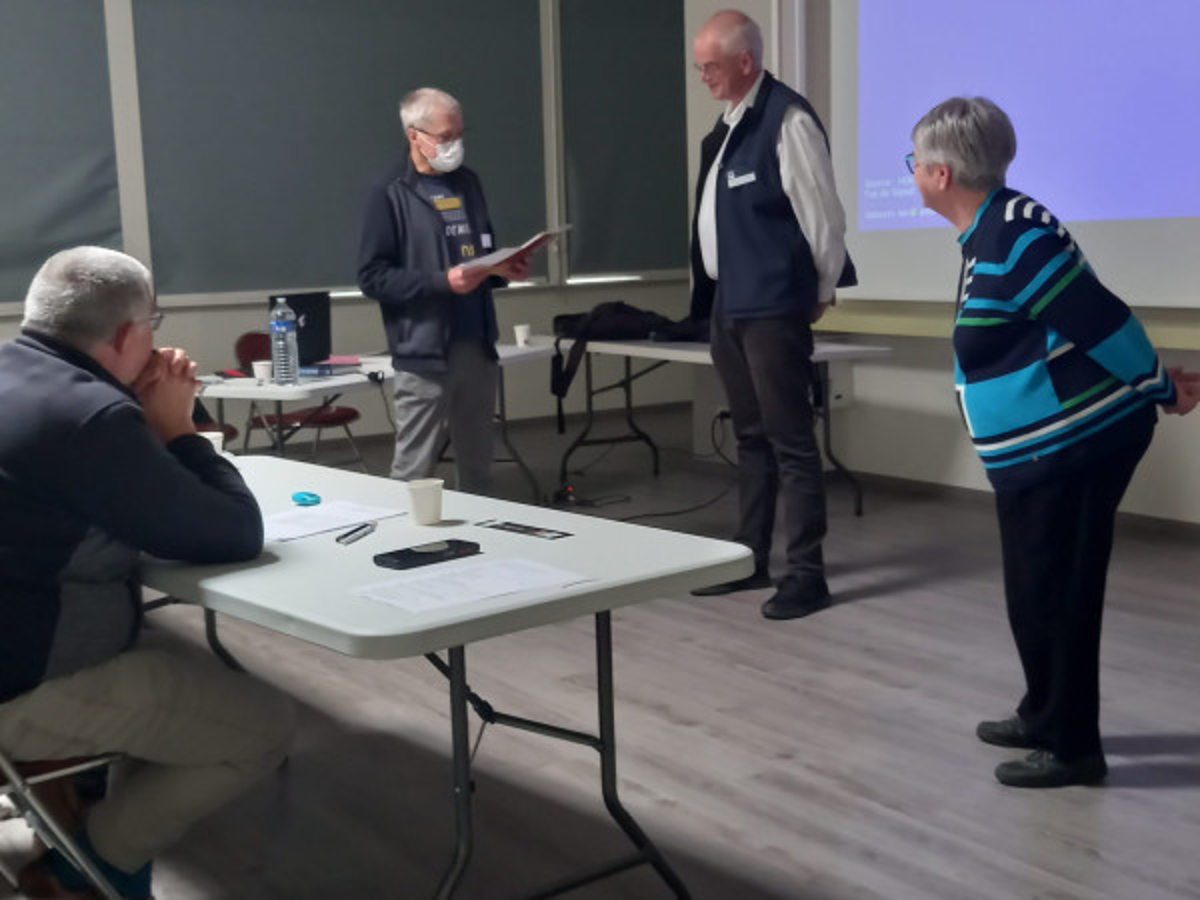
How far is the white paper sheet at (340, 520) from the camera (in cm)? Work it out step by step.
Opposite edges: (264, 540), (404, 510)
Real size ≈ 24.1 cm
Size in pixels = √((404 - 264)² + (540 - 510)²) = 143 px
Focal length ≈ 1360 px
Distance = focal length × real size / size in pixels = 1360 × 24.1 / 143 = 229.2 cm
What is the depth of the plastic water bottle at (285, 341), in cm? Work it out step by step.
Opposite edges: (281, 297), (286, 384)
Real size ≈ 28.9 cm
Size in pixels = √((286 - 281)² + (384 - 297)²) = 87 px
Distance = focal length × real size / size in pixels = 1360 × 28.9 / 87 = 451.8 cm
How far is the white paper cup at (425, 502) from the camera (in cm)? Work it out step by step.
Opposite edges: (425, 478), (425, 526)
Real size ≈ 7.8 cm
Size in pixels = 526 - 478 = 48 px
Distance = focal length × real size / size in pixels = 1360 × 7.8 / 48 = 221.0 cm
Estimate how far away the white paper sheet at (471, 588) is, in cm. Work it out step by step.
Opposite edges: (358, 594), (586, 579)
Real size ≈ 30.9 cm
Size in pixels = √((586 - 358)² + (594 - 579)²) = 228 px
Distance = focal length × real size / size in pixels = 1360 × 30.9 / 228 = 184.3 cm
